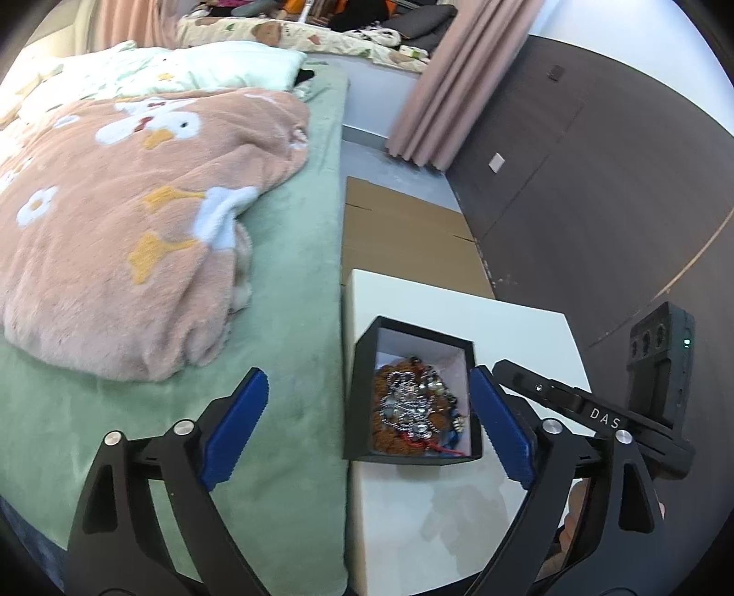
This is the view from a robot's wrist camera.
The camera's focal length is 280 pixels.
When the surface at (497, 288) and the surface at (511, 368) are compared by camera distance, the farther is the surface at (497, 288).
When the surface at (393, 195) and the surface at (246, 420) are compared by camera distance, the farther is the surface at (393, 195).
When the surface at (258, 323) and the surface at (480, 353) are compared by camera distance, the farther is the surface at (480, 353).
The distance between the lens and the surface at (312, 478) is 19.4 cm.
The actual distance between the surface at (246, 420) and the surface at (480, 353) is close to 31.7 cm.
